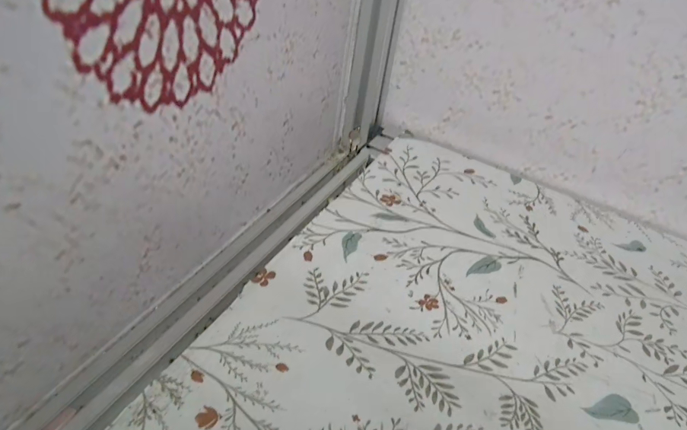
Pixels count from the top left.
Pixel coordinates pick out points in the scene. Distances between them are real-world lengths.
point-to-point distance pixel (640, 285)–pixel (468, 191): 5.7 in
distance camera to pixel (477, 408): 10.3 in
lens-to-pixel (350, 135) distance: 21.5 in
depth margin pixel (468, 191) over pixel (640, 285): 2.6 in
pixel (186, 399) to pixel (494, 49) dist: 15.2 in
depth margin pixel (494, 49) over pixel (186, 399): 9.2 in
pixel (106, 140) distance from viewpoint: 10.9 in
